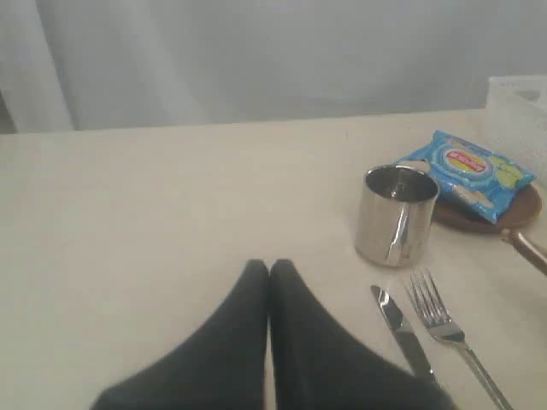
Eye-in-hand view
**Before I do anything, I need to know how wide the cup is. (Unit: millimeters)**
62 mm

**Roughly how long would you say the cup is? (Unit: millimeters)**
97 mm

**I want to know how far the cup is from the camera. (Unit: millimeters)**
413 mm

